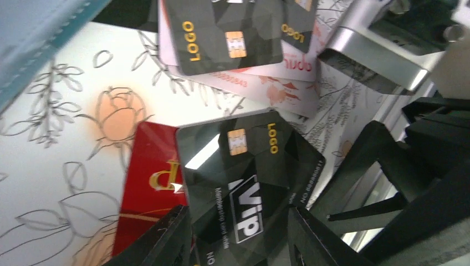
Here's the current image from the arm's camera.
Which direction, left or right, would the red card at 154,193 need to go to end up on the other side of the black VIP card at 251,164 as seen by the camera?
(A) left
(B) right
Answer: (B)
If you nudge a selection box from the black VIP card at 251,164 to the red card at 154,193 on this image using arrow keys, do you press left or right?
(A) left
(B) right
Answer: (A)
